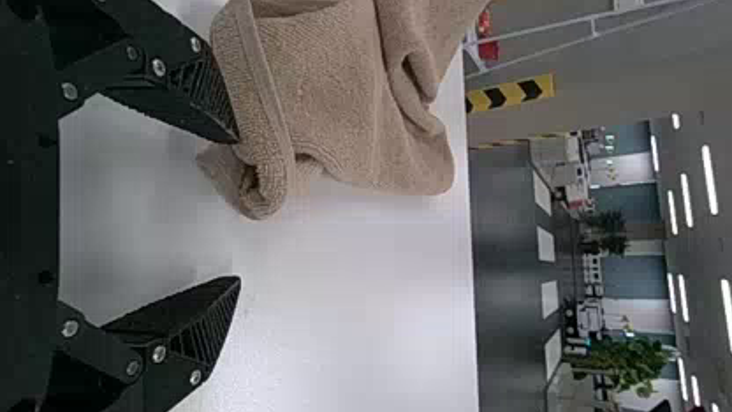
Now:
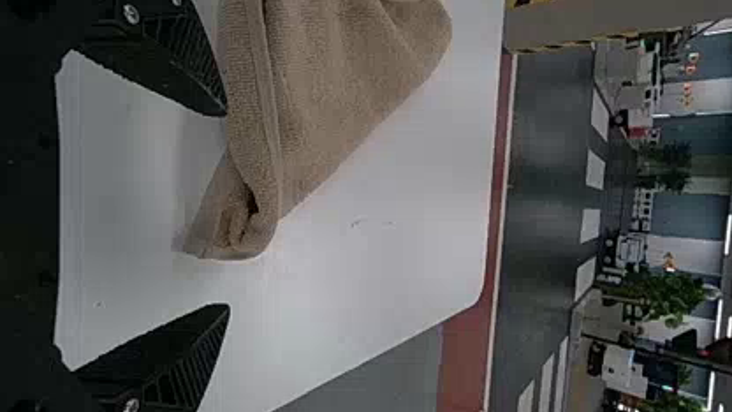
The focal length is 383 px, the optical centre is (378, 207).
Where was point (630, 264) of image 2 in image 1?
[593, 333]
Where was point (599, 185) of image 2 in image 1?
[551, 258]
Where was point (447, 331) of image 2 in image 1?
out of view
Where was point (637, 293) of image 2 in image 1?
[604, 362]
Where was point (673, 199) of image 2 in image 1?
[617, 263]
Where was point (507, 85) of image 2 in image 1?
hidden
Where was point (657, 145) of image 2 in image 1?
[594, 213]
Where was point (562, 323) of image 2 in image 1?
[539, 407]
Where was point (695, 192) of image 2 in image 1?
[635, 254]
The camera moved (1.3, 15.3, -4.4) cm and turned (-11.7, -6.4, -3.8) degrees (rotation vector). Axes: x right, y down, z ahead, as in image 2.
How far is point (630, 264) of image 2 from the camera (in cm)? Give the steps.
Match in image 1: (593, 333)
Lens distortion: small
With the camera's turn undone = (593, 333) rotated by (11.7, 6.4, 3.8) degrees = (634, 272)
Parallax in y = 272 - 264 = 8 px, too small to triangulate
Depth ≈ 798.1 cm
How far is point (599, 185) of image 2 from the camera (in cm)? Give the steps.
Match in image 1: (551, 258)
Lens distortion: small
With the camera's turn undone = (551, 258) rotated by (11.7, 6.4, 3.8) degrees = (602, 193)
Parallax in y = 193 - 185 = 8 px, too small to triangulate
Depth ≈ 693.1 cm
